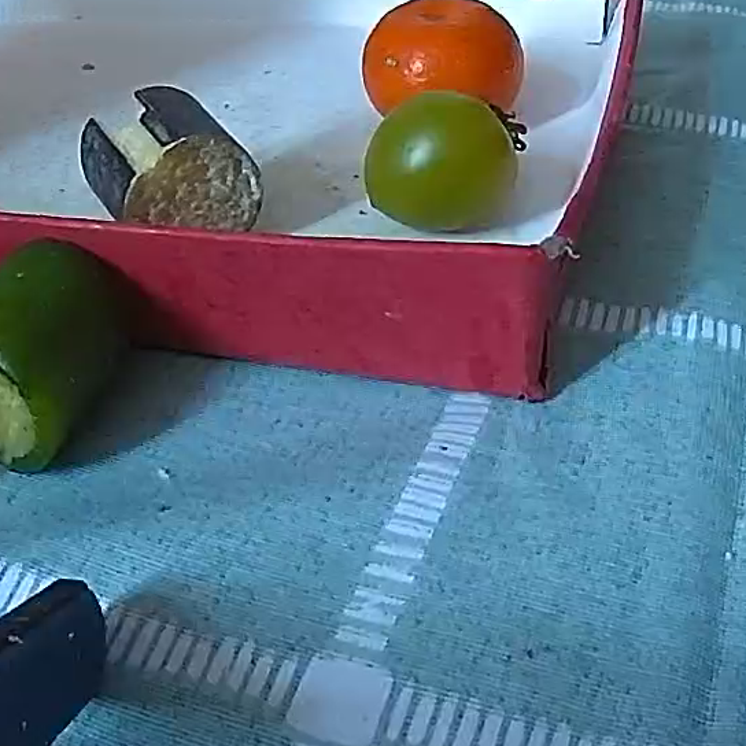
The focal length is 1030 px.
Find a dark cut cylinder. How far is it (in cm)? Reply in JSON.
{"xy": [170, 163], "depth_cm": 21.1}
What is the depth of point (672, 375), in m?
0.202
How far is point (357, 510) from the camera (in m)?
0.172
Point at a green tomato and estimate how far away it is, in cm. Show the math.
Position in the image: (438, 161)
Endpoints: (371, 139), (512, 186)
Apparent size = sqrt((512 - 371)**2 + (186 - 139)**2) = 149 px
Physical size ~ 3.4 cm
Distance from the camera = focal length * physical size / apparent size = 1030 * 3.4 / 149 = 23.5 cm
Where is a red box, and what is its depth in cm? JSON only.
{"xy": [226, 287], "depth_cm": 18.9}
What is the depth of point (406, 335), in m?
0.189
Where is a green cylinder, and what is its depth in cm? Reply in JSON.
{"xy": [29, 372], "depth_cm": 16.8}
